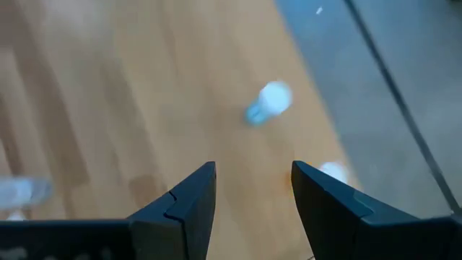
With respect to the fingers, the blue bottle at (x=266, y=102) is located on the right.
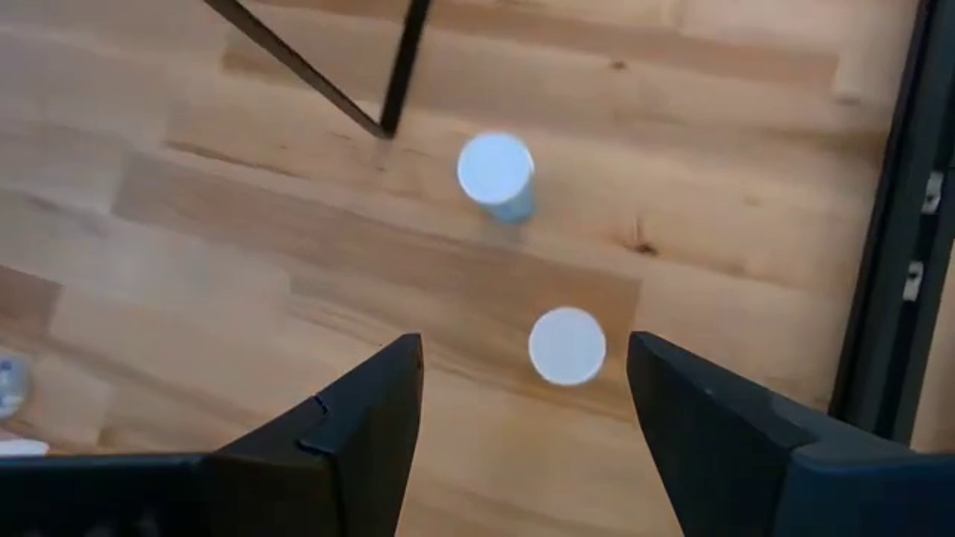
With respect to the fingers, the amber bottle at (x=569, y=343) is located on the right.
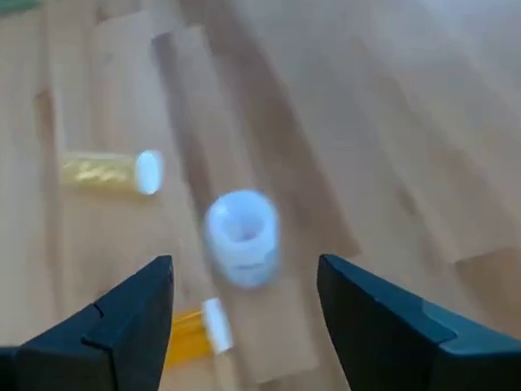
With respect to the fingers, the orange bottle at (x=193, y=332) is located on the left.
